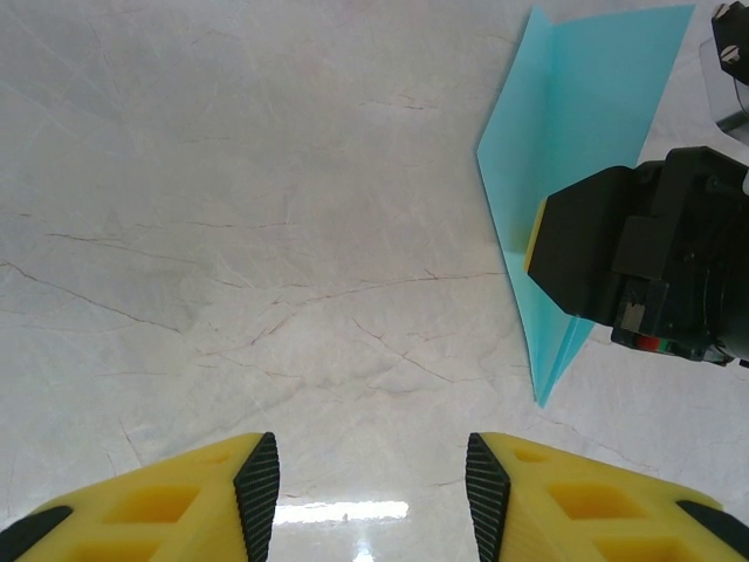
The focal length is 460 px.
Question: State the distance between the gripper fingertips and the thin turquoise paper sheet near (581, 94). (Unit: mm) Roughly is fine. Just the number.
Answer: 218

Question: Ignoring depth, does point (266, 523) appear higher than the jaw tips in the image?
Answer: no

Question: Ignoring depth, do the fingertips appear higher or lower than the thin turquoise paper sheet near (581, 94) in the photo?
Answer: lower

